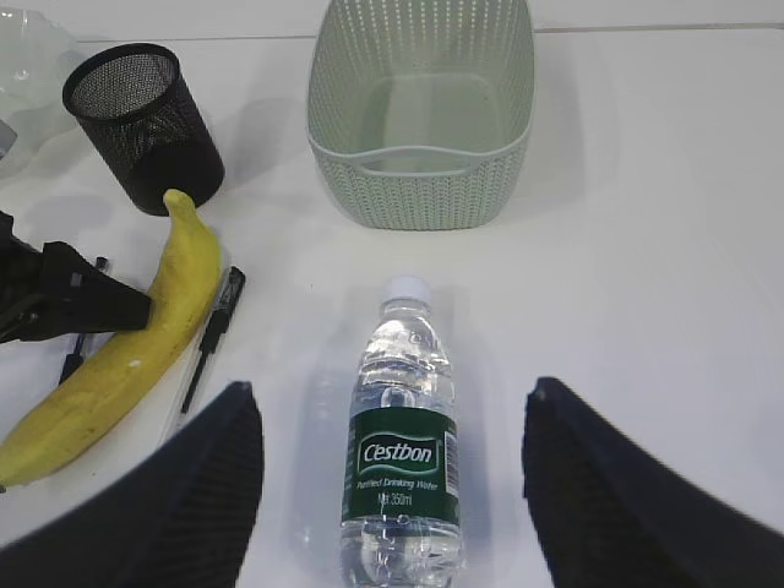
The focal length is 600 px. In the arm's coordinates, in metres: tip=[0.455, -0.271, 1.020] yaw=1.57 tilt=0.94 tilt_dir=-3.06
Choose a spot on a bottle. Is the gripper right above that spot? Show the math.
Bottle: at (401, 539)
Where the gripper would land: (426, 516)
Offset right in the picture ~ -0.012 m
Offset up in the picture ~ -0.010 m
Picture right, in the arm's axes = (cos(yaw), sin(yaw)) = (cos(1.57), sin(1.57)) = (0.001, 1.000)
Picture up, in the arm's axes = (-sin(yaw), cos(yaw)) = (-1.000, 0.001)
Move = offset right * picture right + offset up * picture up = -0.012 * (0.001, 1.000) + (-0.010) * (-1.000, 0.001) = (0.010, -0.012) m
Goal = tip + move = (0.455, -0.271) + (0.010, -0.012) = (0.465, -0.283) m
Length of the move = sqrt(0.010**2 + (-0.012)**2) = 0.016 m
Lined up (within 0.02 m)? 0.016 < 0.02, so yes
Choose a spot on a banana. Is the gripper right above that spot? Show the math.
Banana: at (115, 379)
Where the gripper would land: (426, 516)
Offset right in the picture ~ -0.189 m
Offset up in the picture ~ 0.089 m
Picture right, in the arm's axes = (cos(yaw), sin(yaw)) = (cos(1.57), sin(1.57)) = (0.001, 1.000)
Picture up, in the arm's axes = (-sin(yaw), cos(yaw)) = (-1.000, 0.001)
Move = offset right * picture right + offset up * picture up = -0.189 * (0.001, 1.000) + 0.089 * (-1.000, 0.001) = (-0.089, -0.189) m
Goal = tip + move = (0.455, -0.271) + (-0.089, -0.189) = (0.366, -0.460) m
Length of the move = sqrt((-0.089)**2 + (-0.189)**2) = 0.209 m
Lined up (within 0.02 m)? 0.209 >= 0.02, so no
